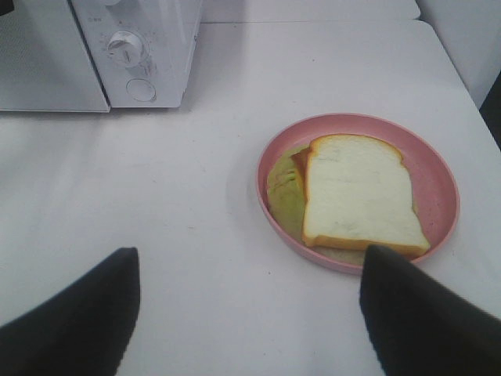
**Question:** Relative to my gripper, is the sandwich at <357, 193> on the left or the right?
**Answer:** right

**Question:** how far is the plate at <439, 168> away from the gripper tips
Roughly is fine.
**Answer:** 38 centimeters

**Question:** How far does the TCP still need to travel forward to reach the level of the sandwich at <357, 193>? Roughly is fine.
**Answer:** 24 centimeters

